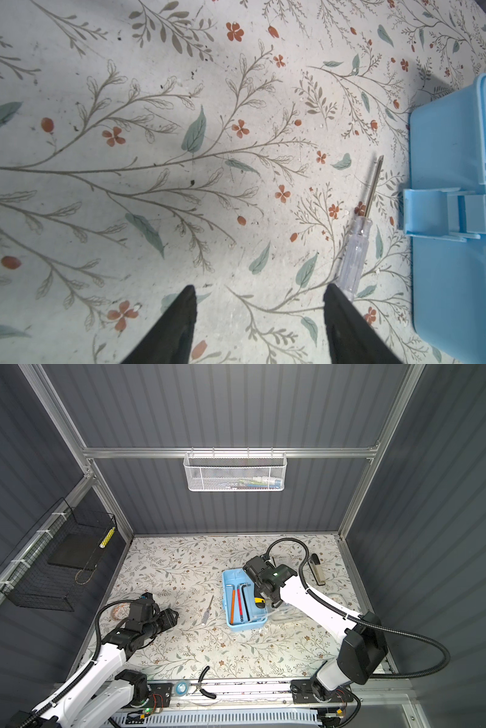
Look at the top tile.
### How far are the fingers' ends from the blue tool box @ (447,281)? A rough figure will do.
217 mm

